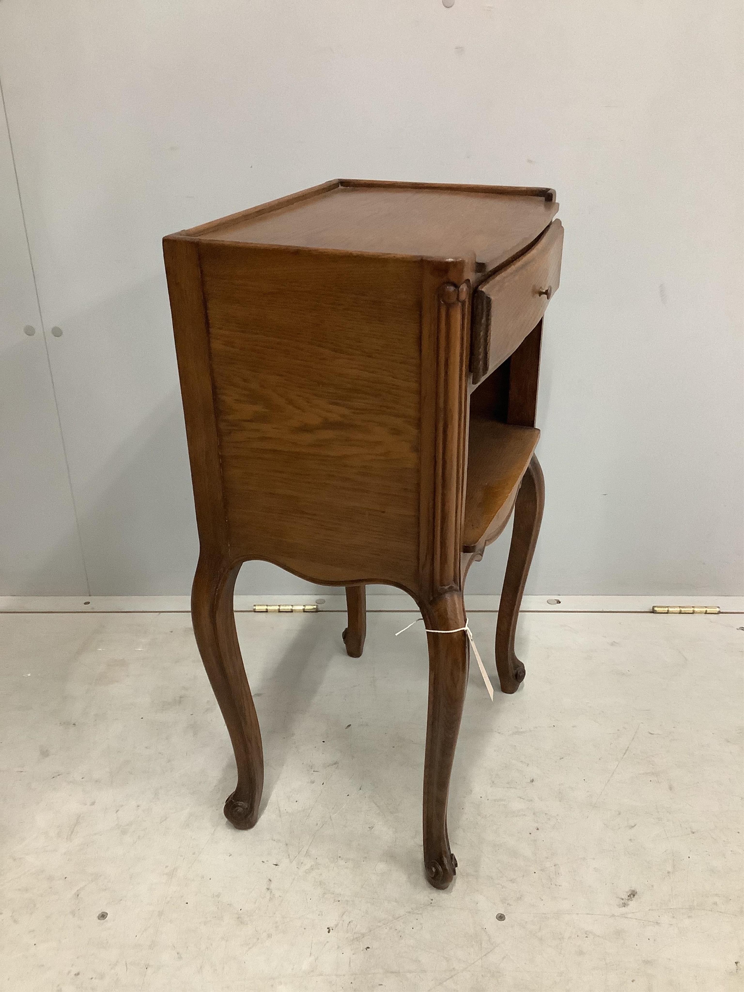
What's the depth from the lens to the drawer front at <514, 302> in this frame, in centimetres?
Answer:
Maybe 119.9 centimetres.
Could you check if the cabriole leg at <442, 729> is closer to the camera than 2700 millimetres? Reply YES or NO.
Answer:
YES
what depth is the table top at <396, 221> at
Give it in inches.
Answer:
51.1 inches.
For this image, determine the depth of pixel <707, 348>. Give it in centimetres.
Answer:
I'd say 174.7 centimetres.
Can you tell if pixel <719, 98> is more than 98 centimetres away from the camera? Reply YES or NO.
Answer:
YES
